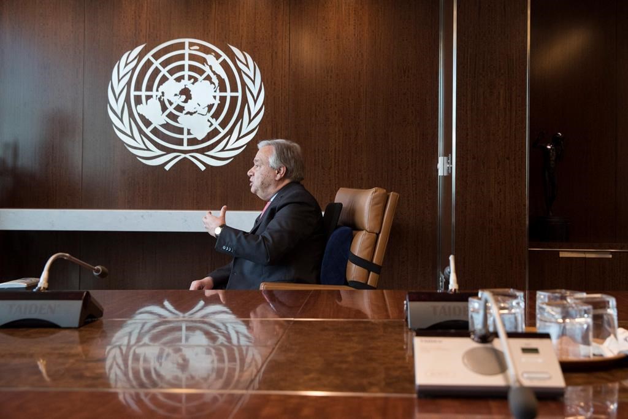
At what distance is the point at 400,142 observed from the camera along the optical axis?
178 inches

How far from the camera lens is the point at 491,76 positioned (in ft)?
11.5

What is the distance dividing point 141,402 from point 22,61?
4.46m

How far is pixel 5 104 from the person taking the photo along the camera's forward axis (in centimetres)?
462

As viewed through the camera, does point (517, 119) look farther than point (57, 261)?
No

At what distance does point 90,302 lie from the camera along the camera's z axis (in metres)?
1.34

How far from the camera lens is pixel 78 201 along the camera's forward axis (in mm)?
4570

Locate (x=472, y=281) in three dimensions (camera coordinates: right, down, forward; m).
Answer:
(0.89, 0.41, 3.59)

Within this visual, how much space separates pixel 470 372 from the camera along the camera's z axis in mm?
796

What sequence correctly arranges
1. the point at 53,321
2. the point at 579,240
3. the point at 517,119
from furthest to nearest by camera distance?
the point at 579,240 > the point at 517,119 > the point at 53,321

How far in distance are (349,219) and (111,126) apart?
2.24 m

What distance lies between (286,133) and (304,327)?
132 inches

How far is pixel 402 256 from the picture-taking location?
14.8 ft

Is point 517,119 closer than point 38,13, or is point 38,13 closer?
point 517,119

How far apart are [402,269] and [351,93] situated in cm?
130

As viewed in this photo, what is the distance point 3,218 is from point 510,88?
3.30m

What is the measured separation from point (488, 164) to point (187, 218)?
1.95 metres

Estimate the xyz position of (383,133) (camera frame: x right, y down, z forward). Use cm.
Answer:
(49, -54, 452)

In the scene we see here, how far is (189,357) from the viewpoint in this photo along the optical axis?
101 centimetres

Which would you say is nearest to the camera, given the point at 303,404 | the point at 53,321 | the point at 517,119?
the point at 303,404

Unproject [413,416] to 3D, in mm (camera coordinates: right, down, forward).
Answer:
(113, 234, 723)

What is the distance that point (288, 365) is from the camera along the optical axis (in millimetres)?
955

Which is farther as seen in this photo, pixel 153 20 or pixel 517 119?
pixel 153 20
